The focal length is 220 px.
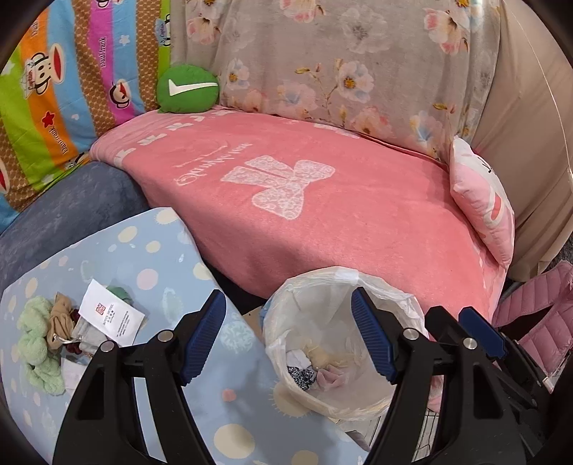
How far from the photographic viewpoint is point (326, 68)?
0.700 metres

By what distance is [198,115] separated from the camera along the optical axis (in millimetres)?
901

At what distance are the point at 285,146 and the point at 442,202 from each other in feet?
1.739

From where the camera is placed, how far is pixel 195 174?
0.511m

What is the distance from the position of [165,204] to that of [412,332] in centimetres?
61.9

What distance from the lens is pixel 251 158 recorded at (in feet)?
1.950

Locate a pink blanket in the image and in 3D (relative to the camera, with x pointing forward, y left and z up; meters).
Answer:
[322, 214], at (0.452, -0.072, 0.037)

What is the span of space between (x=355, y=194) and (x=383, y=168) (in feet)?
0.719

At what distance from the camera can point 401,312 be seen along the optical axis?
0.323m

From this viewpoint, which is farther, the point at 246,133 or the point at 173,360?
the point at 246,133

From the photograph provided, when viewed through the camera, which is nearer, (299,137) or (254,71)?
(299,137)

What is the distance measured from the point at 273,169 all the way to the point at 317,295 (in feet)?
1.119

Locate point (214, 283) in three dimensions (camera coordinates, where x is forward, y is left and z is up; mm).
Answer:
(356, 124, -88)

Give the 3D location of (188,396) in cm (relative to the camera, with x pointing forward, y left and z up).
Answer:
(21.1, 13.2, -21.9)

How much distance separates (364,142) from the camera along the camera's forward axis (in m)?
0.782

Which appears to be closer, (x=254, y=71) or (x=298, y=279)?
(x=298, y=279)

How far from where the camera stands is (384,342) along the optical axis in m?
0.076

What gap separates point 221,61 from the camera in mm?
858
